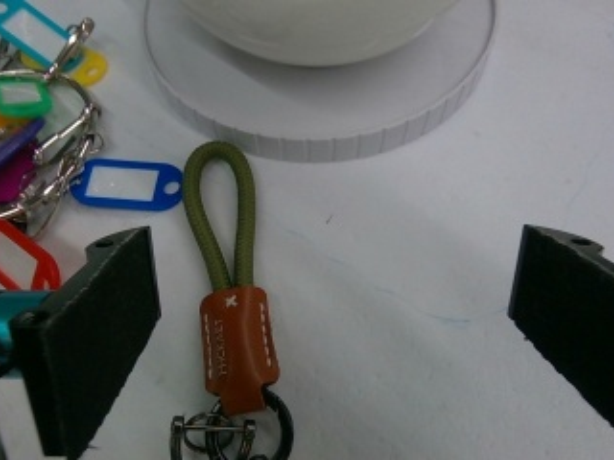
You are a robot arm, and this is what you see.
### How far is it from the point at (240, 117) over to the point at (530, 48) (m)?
0.142 meters

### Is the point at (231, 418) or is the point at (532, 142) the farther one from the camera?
The point at (532, 142)

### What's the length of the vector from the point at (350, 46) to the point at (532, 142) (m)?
0.091 meters

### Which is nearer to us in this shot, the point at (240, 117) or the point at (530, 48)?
The point at (240, 117)

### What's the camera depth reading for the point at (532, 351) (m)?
0.144 meters

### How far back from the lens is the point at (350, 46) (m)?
0.144 meters

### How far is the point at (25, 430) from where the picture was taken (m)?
0.122 meters

